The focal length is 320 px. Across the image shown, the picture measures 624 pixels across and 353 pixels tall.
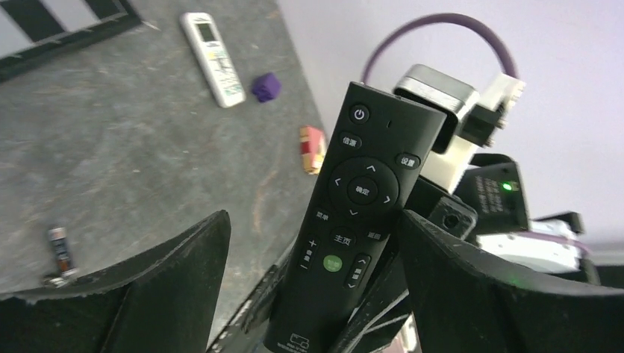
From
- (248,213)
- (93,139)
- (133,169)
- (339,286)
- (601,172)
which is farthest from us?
(601,172)

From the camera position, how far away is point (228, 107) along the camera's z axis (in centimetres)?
49.2

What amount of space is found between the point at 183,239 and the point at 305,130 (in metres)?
0.561

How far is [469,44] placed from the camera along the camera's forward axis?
60.7 cm

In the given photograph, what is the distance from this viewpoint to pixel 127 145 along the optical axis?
0.347m

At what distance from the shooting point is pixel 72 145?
302 mm

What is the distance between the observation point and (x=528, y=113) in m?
0.617

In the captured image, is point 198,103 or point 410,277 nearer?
point 410,277

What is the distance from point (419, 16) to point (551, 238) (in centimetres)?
45.8

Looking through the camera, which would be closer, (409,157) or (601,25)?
(409,157)

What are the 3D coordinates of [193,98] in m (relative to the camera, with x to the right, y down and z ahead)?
(-0.159, -0.105, 0.436)

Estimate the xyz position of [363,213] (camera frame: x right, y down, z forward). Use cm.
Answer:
(2.3, 1.6, 14.3)

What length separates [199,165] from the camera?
1.401 ft

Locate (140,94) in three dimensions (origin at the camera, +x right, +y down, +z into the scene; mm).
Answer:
(-197, -94, 371)

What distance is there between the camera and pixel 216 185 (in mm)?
446

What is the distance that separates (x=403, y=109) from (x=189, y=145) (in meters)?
0.348

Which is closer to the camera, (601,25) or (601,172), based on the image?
(601,25)

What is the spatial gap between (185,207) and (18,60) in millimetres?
205

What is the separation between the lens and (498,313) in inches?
2.60

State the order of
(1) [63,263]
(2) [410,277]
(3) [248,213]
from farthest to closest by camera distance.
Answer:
(3) [248,213]
(1) [63,263]
(2) [410,277]

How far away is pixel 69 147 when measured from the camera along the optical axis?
300mm

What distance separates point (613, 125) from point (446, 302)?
709mm

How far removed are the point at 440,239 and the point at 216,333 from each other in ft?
1.256
